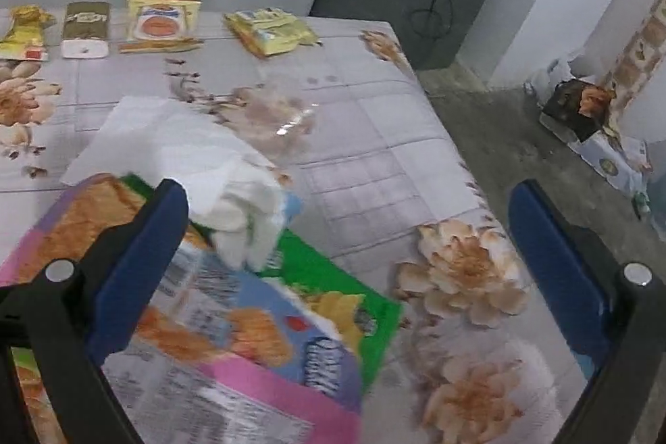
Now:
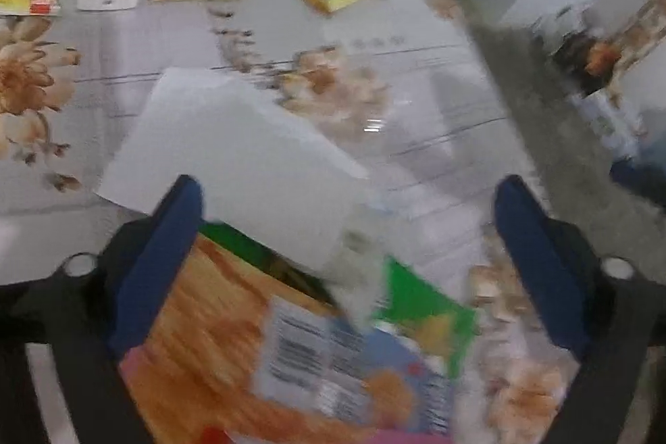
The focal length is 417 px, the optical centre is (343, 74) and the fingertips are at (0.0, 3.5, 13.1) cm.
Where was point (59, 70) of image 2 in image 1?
[44, 98]
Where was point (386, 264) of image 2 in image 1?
[284, 236]
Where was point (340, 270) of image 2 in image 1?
[228, 225]
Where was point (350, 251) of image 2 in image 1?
[243, 215]
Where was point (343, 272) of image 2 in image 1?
[231, 227]
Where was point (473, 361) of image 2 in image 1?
[397, 352]
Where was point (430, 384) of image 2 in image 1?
[316, 343]
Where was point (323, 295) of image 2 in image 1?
[207, 238]
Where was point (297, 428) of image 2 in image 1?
[151, 324]
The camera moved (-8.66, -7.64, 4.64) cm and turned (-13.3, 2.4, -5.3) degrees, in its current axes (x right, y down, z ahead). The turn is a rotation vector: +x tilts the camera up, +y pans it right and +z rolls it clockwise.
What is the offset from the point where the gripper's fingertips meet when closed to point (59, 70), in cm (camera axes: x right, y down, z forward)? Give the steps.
In image 1: (44, 98)
Lens distortion: large, but it mostly cancels out here
With the camera's turn undone = (44, 98) rotated by (13.3, -2.4, 5.3) degrees = (13, -31)
Shift in y = -31 - 70 = -101 px
Pixels from centre = -31 - 74 = -105 px
Depth = (focal length * move down - pixels from centre * move ahead) / shift = (417 * (-7.64) - (-105) * 4.64) / (-101) = (-3185.88 - (-487.2)) / (-101) = -2698.68 / (-101) = 26.7 cm
Right of the camera ≈ -22.0 cm
Down from the camera ≈ -0.3 cm
From the fingertips = (right, down, depth) - fingertips = (-22.0, -0.3, 26.7) - (0.0, 3.5, 13.1) = (-22.0, -3.8, 13.6) cm
Between the fingers? no
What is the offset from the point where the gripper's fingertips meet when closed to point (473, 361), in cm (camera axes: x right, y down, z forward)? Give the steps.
In image 1: (397, 352)
Lens distortion: too large to triangulate
Depth by eye ≈ 25.2 cm
Right of the camera ≈ 10.0 cm
Down from the camera ≈ 22.0 cm
From the fingertips = (right, down, depth) - fingertips = (10.0, 22.0, 25.2) - (0.0, 3.5, 13.1) = (10.0, 18.5, 12.1) cm
Between the fingers? no
